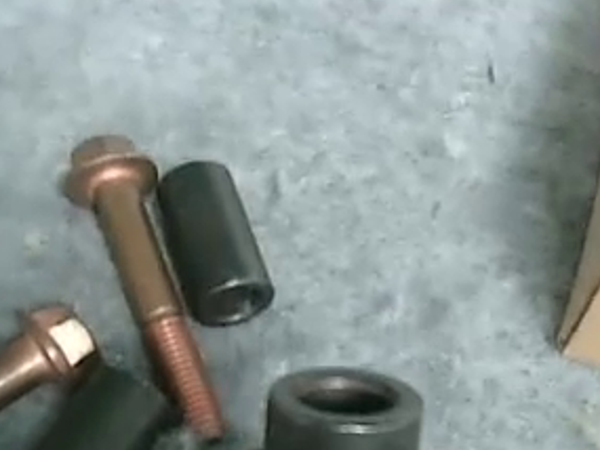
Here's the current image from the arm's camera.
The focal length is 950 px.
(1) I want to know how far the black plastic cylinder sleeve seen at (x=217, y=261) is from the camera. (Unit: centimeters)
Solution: approximately 20.2 cm
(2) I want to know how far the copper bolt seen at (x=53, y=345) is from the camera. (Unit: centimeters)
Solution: approximately 18.9 cm
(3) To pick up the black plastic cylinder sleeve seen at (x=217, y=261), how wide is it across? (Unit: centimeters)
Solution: approximately 1.9 cm
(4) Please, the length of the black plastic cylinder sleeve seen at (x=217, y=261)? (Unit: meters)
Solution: approximately 0.038 m
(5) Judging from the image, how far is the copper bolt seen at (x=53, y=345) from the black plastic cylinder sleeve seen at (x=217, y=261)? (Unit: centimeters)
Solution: approximately 3.7 cm
